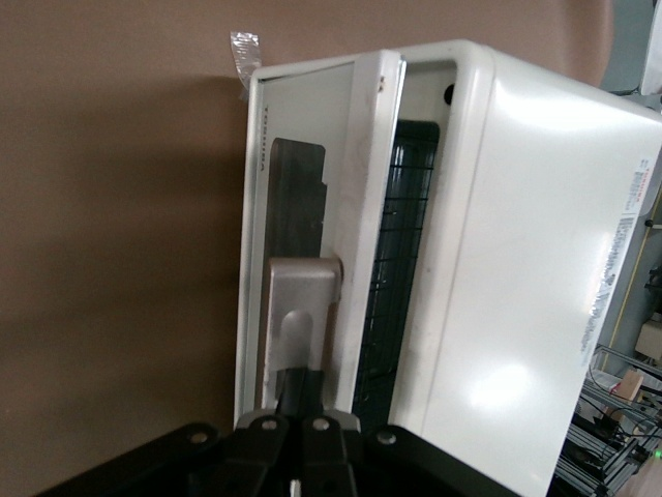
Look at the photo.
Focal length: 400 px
Q: Compared with pixel (x=567, y=129), is pixel (x=198, y=118) farther from the camera? Write 1 for yes and 0 for no.
A: 1
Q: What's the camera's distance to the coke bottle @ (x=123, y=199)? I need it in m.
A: Can't see any coke bottle.
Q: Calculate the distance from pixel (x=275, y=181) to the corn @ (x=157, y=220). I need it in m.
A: No corn in view.
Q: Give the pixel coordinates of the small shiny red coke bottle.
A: Small shiny red coke bottle not visible.
